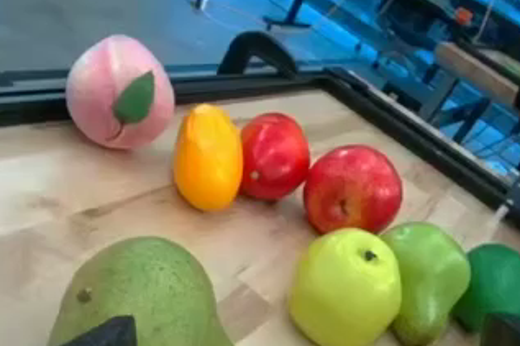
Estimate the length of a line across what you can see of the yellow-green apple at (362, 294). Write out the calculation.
Physical size ≈ 6.6 cm
Opposite edges: (295, 276), (399, 304)
Size in pixels = √((399 − 295)² + (304 − 276)²) = 108 px
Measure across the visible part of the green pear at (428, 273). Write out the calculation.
Physical size ≈ 8.5 cm
Opposite edges: (423, 223), (435, 340)
Size in pixels = √((435 − 423)² + (340 − 223)²) = 118 px
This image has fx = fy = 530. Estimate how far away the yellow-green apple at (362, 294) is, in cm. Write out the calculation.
Depth = focal length × physical size / size in pixels = 530 × 6.6 / 108 = 32.4 cm
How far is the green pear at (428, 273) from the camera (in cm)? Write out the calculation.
Depth = focal length × physical size / size in pixels = 530 × 8.5 / 118 = 38.2 cm
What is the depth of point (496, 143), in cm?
307.7
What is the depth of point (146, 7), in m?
3.609
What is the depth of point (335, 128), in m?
0.683
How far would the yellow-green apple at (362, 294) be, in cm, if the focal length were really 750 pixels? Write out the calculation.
Depth = focal length × physical size / size in pixels = 750 × 6.6 / 108 = 45.8 cm
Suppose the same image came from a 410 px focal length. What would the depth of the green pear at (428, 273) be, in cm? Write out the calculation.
Depth = focal length × physical size / size in pixels = 410 × 8.5 / 118 = 29.5 cm
